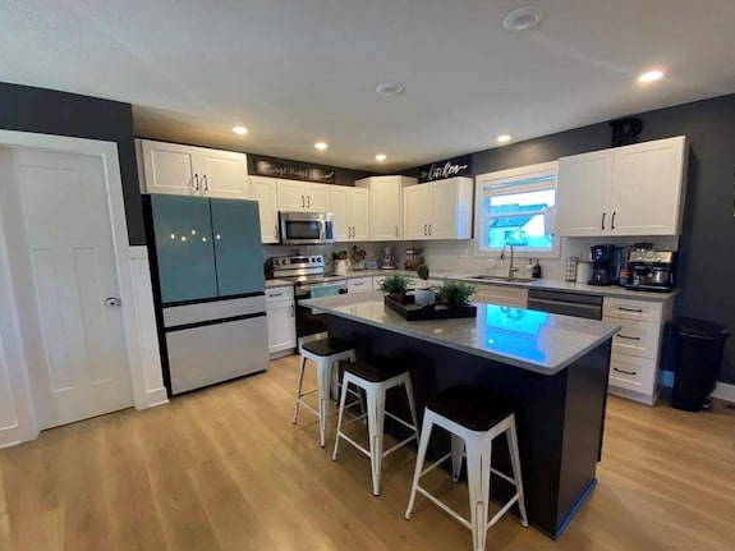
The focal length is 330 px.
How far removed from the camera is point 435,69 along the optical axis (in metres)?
2.22

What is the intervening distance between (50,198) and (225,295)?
148cm

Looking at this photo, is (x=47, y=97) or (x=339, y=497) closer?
(x=339, y=497)

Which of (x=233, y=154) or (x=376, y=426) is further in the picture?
(x=233, y=154)

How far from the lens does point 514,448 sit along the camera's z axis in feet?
5.01

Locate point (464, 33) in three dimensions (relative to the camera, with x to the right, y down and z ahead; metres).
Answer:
(0.52, -1.29, 1.84)

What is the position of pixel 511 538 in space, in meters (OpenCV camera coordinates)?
(0.70, 1.27, 1.57)

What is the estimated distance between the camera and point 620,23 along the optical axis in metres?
1.77

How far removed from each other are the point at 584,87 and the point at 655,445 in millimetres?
2598

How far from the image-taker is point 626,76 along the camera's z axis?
7.73 feet

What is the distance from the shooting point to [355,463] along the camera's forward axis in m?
2.13

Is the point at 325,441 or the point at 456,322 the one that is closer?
the point at 456,322

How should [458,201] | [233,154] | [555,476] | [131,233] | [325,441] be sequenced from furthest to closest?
[458,201]
[233,154]
[131,233]
[325,441]
[555,476]

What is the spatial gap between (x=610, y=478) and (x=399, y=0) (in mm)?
2823

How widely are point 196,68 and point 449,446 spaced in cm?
286

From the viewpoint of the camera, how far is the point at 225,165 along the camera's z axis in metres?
3.55

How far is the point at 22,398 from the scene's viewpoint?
2.44 metres

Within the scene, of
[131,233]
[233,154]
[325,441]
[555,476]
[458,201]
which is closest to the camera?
[555,476]

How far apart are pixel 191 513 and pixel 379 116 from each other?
319 centimetres

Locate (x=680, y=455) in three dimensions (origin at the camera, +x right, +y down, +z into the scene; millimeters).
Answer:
(2046, 1182, 2155)

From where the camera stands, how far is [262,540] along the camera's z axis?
159 cm

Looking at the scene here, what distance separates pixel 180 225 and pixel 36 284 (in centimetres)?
109

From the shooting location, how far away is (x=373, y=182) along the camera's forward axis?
5.09 meters
